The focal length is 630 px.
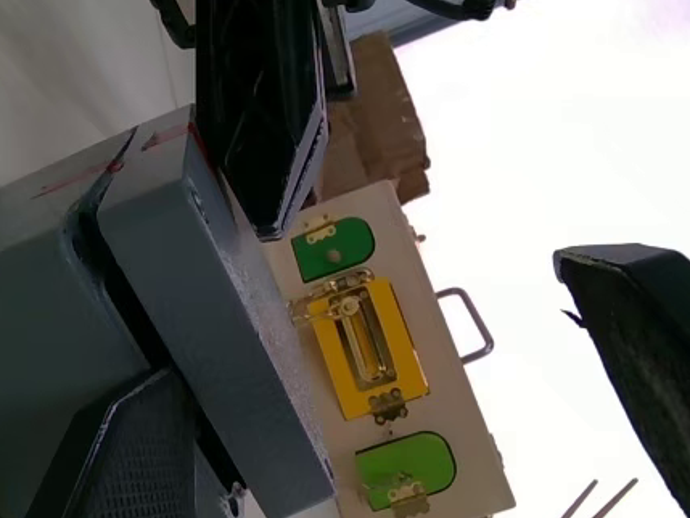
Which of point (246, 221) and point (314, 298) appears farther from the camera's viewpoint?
point (314, 298)

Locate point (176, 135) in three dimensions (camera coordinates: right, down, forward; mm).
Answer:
(-31, -22, 113)

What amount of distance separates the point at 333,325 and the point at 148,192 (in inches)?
13.55

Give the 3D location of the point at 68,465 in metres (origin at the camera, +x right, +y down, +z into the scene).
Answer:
(-0.031, 0.023, 0.067)

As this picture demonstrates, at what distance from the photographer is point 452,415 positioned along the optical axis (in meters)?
0.43

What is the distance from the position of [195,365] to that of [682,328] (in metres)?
0.07

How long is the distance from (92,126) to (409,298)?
0.27 m

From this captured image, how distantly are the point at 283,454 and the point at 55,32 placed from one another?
0.16 meters

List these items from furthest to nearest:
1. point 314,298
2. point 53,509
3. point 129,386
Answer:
point 314,298, point 129,386, point 53,509

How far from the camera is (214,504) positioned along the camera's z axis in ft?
0.35

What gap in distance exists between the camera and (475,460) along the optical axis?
0.43 meters

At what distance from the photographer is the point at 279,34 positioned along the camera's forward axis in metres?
0.13

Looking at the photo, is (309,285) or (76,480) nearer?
(76,480)

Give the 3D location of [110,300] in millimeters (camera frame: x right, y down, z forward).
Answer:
(-35, 6, 91)

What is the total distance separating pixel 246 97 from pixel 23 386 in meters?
0.07

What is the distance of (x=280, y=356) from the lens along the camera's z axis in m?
0.11

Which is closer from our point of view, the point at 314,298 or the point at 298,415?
the point at 298,415

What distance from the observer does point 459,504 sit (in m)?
0.42

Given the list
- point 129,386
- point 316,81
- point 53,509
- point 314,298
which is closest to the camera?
point 53,509

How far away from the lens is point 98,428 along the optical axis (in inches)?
2.82

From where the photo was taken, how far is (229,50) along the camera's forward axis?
0.440ft

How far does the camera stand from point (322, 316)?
0.43 m

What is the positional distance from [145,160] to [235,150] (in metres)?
0.03
